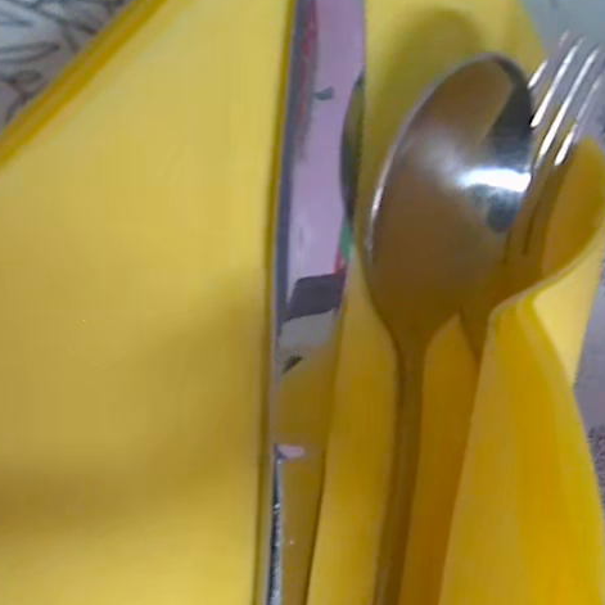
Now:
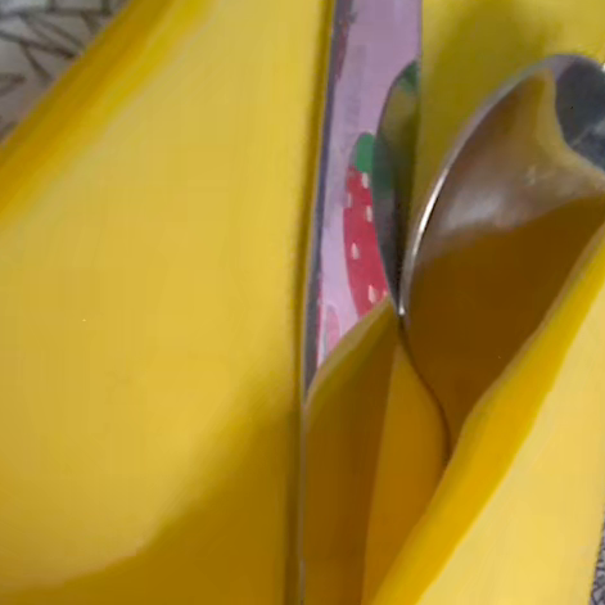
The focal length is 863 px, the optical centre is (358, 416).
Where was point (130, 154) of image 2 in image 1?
[137, 104]
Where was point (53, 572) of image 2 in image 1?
[73, 428]
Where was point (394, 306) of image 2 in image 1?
[346, 246]
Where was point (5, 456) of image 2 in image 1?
[39, 328]
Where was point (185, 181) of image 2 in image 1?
[179, 129]
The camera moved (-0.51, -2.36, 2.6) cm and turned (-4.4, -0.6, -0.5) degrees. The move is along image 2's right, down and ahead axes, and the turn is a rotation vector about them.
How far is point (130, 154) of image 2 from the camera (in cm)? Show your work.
In image 1: (137, 104)
Lens distortion: small, but non-square pixels can throw off triangulation
Estimated depth ~ 8.7 cm
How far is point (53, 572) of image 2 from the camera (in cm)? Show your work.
In image 1: (73, 428)
Lens distortion: small, but non-square pixels can throw off triangulation
Estimated depth ~ 9.3 cm
